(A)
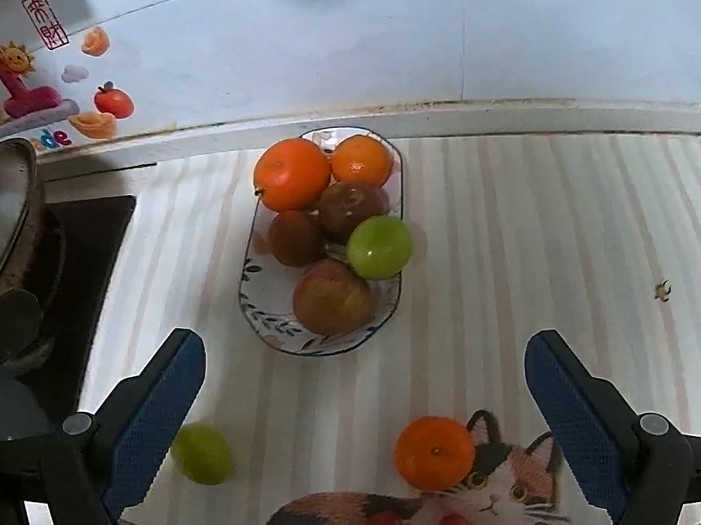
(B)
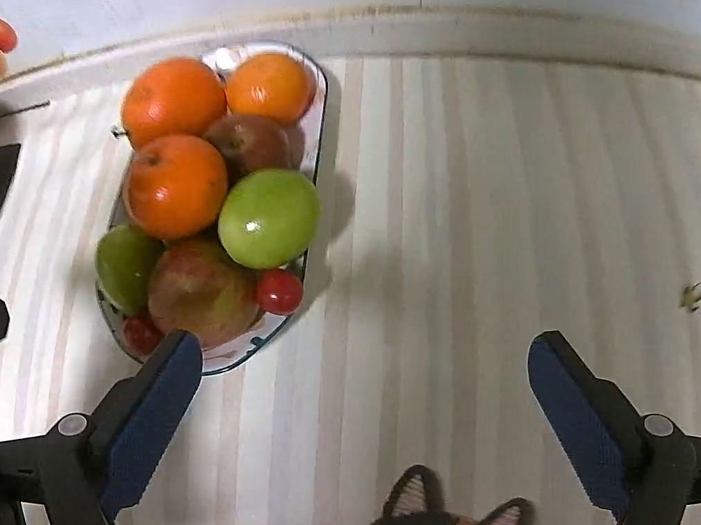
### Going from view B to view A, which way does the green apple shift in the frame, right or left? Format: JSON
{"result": "right"}

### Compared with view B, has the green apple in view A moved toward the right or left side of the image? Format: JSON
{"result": "right"}

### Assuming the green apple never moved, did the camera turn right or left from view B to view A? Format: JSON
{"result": "left"}

